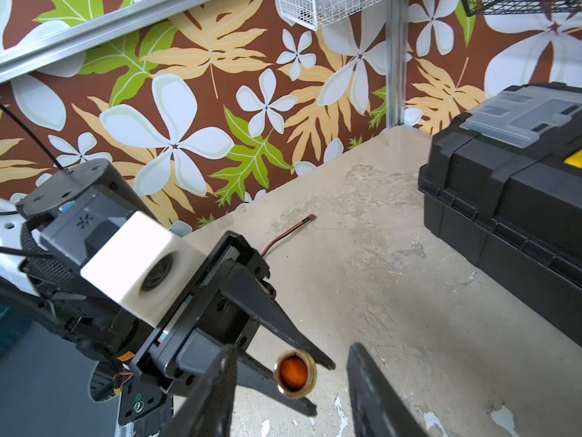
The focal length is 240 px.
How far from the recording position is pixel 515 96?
336mm

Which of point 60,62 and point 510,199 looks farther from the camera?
point 60,62

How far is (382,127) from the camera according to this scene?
2.562 ft

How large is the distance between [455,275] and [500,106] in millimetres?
231

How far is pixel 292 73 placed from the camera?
0.579m

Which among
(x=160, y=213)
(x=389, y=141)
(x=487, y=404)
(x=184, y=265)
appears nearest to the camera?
(x=184, y=265)

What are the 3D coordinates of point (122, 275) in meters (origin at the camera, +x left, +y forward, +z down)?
(0.063, 0.091, 0.020)

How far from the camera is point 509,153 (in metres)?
0.274

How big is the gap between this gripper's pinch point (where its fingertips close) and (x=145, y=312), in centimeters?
6.5

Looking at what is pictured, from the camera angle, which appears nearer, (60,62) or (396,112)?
(60,62)

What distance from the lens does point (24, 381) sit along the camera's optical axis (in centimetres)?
46.3

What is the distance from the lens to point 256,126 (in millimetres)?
612

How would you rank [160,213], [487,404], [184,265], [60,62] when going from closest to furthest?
[184,265], [487,404], [60,62], [160,213]

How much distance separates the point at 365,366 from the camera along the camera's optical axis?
7.9 cm

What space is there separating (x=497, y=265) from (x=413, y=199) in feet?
0.664

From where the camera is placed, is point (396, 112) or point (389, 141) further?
point (396, 112)

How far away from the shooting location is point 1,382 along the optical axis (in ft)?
1.557

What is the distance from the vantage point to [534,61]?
411mm

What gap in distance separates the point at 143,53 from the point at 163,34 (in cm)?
5.1

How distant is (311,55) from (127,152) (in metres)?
0.464

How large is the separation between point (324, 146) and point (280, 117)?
167 mm

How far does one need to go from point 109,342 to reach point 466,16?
0.802 metres

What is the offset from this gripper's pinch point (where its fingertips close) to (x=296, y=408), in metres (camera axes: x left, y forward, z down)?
(-0.003, 0.035, 0.043)

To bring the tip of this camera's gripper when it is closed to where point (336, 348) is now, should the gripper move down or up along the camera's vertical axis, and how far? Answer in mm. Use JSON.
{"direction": "down", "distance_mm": 128}

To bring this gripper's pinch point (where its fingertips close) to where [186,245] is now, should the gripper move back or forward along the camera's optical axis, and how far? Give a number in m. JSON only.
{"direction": "forward", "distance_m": 0.018}

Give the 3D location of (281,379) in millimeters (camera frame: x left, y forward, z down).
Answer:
(4, 109, 67)

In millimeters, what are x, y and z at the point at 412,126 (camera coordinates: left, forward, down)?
(-362, 730, -254)
